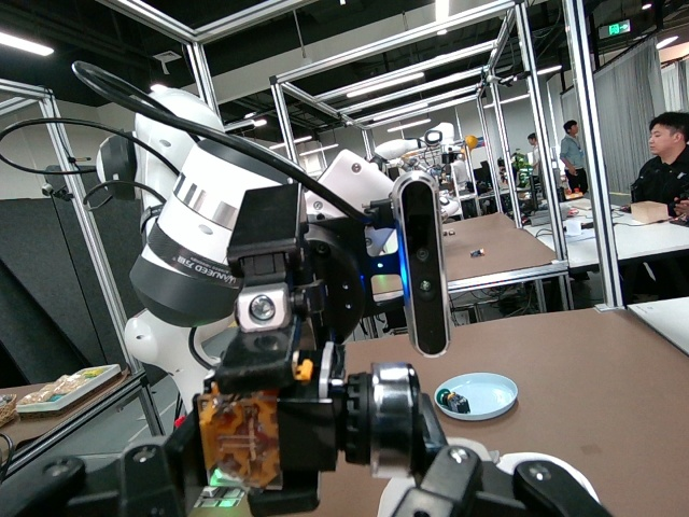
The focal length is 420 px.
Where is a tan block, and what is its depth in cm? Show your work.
Location: (242, 435)
Edges: (201, 439), (278, 436)
Size in pixels = √((278 - 201)² + (439 - 436)²) = 77 px
Actual size ≈ 2.4 cm
Depth = focal length · actual size / size in pixels = 420 · 2.4 / 77 = 13.1 cm
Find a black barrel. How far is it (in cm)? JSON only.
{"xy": [388, 421], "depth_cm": 12.4}
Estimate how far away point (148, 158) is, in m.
0.485
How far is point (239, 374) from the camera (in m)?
0.121
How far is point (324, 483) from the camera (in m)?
0.787
